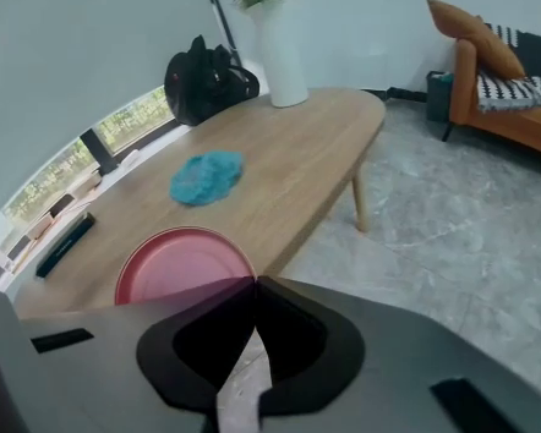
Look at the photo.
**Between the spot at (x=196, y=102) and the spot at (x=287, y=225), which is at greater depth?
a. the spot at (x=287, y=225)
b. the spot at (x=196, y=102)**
b

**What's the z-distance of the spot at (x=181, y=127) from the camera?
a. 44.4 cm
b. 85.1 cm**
b

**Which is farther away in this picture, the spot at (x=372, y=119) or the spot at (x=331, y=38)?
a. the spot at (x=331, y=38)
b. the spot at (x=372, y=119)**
a

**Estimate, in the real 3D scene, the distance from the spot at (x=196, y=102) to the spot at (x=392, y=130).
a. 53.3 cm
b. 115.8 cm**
b

